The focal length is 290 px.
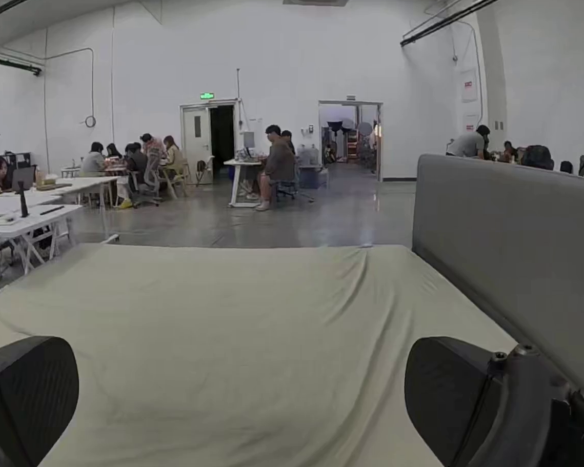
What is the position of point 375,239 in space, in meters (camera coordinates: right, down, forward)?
(0.986, 0.080, 3.375)

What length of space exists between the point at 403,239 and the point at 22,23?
10.50 metres

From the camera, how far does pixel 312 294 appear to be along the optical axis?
3.643ft

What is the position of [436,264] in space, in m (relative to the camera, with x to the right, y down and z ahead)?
(0.689, 0.161, 1.299)

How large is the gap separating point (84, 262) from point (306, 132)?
6.34 meters

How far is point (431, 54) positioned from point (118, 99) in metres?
8.52

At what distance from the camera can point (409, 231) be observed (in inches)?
142.83

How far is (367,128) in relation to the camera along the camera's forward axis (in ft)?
23.83

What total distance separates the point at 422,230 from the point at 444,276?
30.5 centimetres

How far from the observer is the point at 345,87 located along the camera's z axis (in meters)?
6.55

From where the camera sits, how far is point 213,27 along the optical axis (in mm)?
5738

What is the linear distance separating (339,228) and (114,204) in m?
4.00

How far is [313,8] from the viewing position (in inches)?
228.91

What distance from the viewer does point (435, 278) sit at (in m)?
1.20

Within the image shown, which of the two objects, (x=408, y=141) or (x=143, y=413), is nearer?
(x=143, y=413)

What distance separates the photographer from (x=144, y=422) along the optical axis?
0.51 m

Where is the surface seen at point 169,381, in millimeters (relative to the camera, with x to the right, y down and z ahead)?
(-291, 387, 642)

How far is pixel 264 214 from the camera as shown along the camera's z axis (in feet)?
14.12

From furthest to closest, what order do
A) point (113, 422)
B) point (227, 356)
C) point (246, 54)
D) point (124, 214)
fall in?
point (246, 54) → point (124, 214) → point (227, 356) → point (113, 422)

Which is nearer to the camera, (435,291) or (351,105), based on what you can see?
(435,291)

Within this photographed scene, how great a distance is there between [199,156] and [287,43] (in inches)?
141.92

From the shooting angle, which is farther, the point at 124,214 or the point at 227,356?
the point at 124,214

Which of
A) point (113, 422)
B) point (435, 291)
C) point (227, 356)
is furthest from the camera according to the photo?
point (435, 291)
